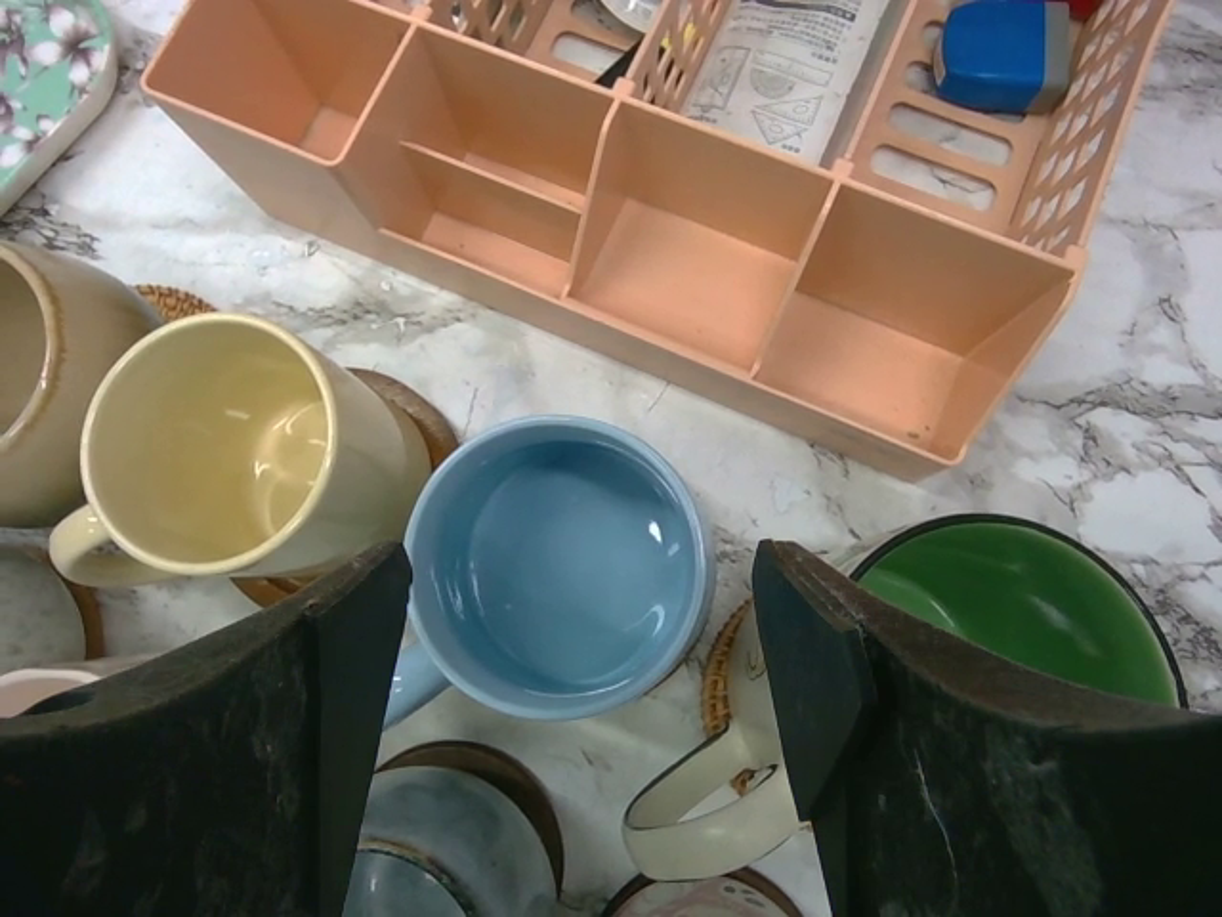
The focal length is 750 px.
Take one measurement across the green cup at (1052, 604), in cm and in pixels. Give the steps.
Real size ≈ 7.7 cm
Opposite edges: (900, 535), (1173, 659)
Apparent size = √((1173 - 900)² + (659 - 535)²) = 300 px
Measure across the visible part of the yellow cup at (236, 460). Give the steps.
Real size ≈ 7.9 cm
Opposite edges: (228, 315), (243, 576)
Apparent size = √((243 - 228)² + (576 - 315)²) = 261 px
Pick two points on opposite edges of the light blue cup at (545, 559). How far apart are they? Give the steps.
Real size ≈ 8.9 cm
Opposite edges: (541, 417), (551, 718)
Apparent size = √((551 - 541)² + (718 - 417)²) = 301 px
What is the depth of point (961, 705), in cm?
6.7
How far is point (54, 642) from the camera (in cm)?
27.8
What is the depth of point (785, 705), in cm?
12.4
